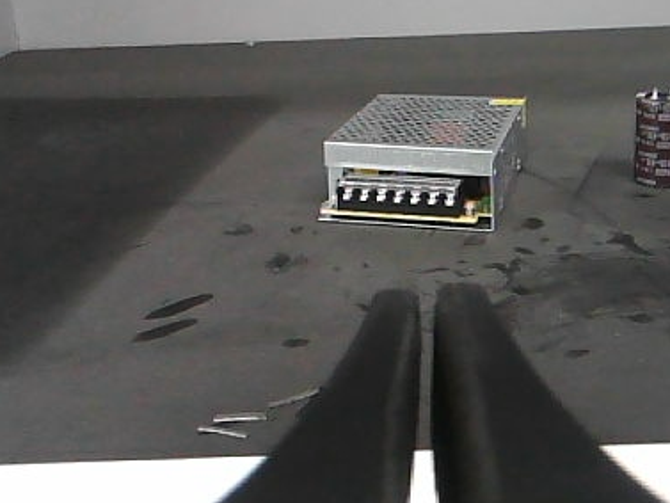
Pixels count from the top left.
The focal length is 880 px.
gripper needs to avoid the maroon capacitor — move left or right? left
Will moving the gripper forward by 300 millimeters overshoot the maroon capacitor at the fingertips? Reply YES or NO. NO
